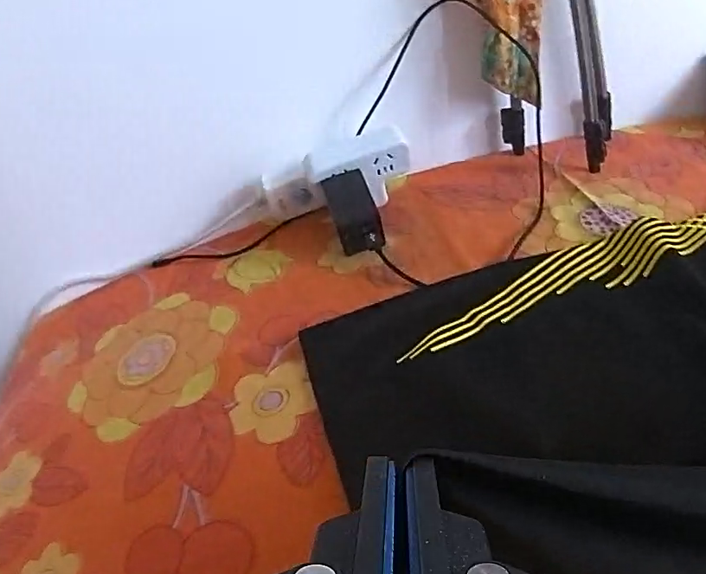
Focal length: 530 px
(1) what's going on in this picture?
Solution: a gripper is reaching over a black cloth with yellow stripes on an orange floral cover, with a plugged-in power strip by a white wall.
(2) Distance of the orange flowered bedspread at (133,418) from the lens, in centimetres? Return JSON.
Solution: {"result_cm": 37}
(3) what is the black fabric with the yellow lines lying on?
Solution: the orange floral cover
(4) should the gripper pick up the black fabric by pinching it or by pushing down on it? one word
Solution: pinching
(5) What's the distance to point (455,304) from the camera position, in centimetres? Return JSON.
Solution: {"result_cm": 36}
(6) Need depth of point (476,22) from the camera. In centimetres, please. Return JSON.
Solution: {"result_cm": 48}
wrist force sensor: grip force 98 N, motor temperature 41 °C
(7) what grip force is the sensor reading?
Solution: the grip force reads 98 N.
